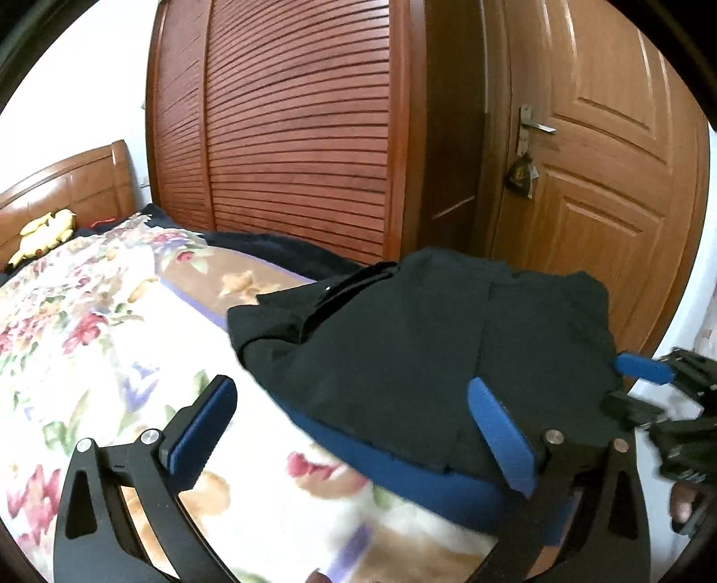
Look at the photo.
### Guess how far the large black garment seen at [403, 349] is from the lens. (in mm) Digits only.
195

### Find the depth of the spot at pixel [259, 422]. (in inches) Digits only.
10.4

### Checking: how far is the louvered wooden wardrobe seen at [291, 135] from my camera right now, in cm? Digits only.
49.9

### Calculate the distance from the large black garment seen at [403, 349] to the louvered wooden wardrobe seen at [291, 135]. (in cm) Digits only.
51.5

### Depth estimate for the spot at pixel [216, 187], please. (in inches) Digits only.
29.2

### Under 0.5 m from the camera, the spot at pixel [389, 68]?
Yes

